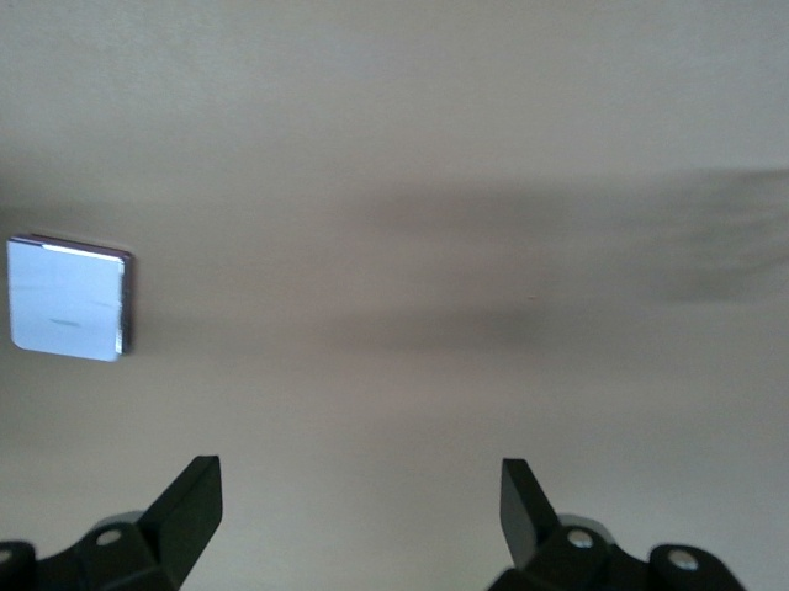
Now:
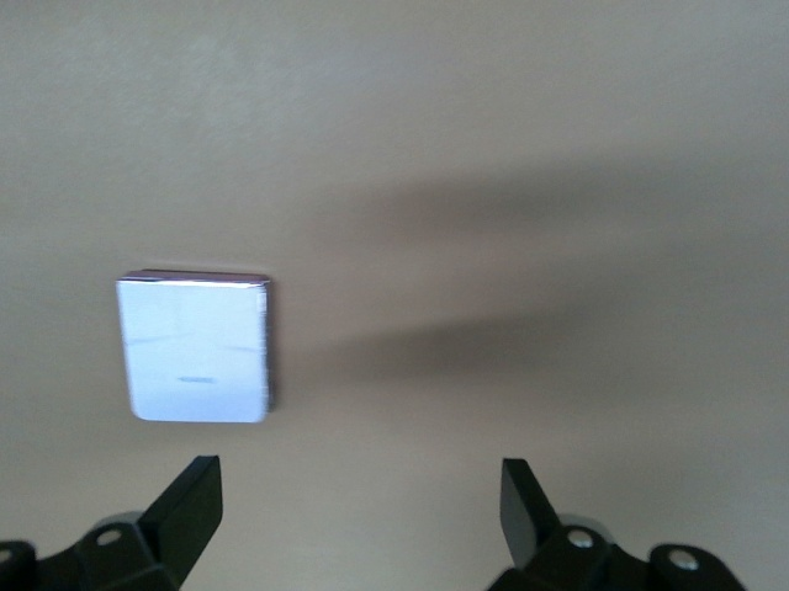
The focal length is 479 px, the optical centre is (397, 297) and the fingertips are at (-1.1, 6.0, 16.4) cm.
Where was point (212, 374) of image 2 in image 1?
[78, 320]
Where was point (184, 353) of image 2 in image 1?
[57, 302]
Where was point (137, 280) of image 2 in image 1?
[24, 241]
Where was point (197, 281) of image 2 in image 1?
[71, 249]
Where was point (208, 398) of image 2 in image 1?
[74, 338]
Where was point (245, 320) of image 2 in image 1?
[107, 283]
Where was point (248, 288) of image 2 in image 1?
[111, 260]
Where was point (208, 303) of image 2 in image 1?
[79, 267]
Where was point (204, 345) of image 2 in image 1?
[73, 297]
